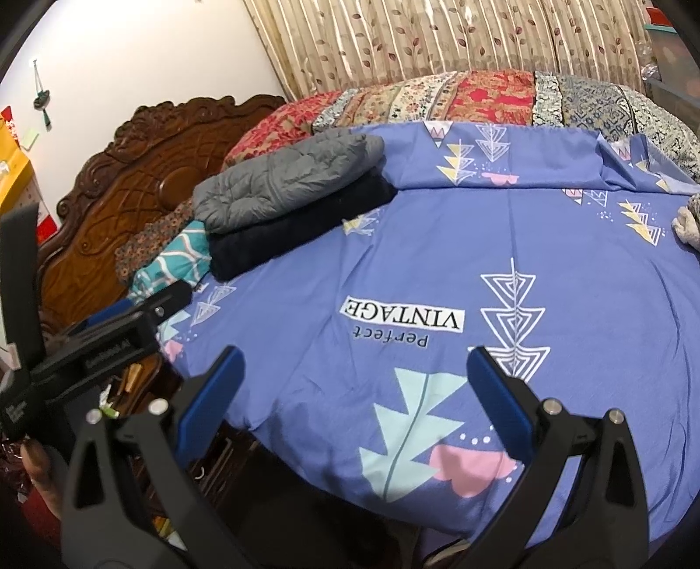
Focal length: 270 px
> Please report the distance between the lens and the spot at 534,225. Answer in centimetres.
38.9 cm.
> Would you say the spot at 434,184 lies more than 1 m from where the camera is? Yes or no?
No.
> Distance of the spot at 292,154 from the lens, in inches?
25.5 in.
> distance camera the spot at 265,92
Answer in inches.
49.1 in.
